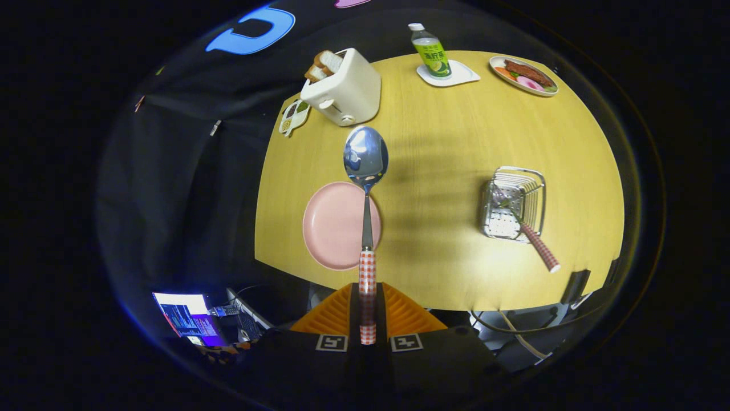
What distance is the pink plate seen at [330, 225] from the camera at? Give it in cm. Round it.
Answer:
43 centimetres
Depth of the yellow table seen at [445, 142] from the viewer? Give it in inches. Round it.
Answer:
12 inches
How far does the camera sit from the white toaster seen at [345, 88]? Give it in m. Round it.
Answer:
0.27 metres
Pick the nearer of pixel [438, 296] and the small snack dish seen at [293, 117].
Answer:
pixel [438, 296]
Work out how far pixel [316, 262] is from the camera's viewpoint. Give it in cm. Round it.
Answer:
44 centimetres
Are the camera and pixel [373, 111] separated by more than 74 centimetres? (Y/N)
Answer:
N
